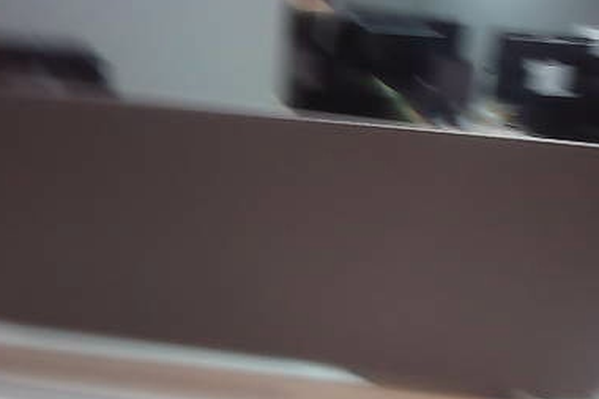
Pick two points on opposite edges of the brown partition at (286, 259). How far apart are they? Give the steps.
Real span ~ 31.2 cm
Edges: (278, 357), (300, 118)
Apparent span = sqrt((300 - 278)**2 + (357 - 118)**2) = 240 px
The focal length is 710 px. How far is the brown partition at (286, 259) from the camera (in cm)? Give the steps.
Distance = focal length * real span / apparent span = 710 * 31.2 / 240 = 92.3 cm
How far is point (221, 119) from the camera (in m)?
0.830
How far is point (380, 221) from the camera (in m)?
0.857
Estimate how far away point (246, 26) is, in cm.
243.3
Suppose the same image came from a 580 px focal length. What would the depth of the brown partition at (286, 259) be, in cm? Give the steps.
Distance = focal length * real span / apparent span = 580 * 31.2 / 240 = 75.4 cm
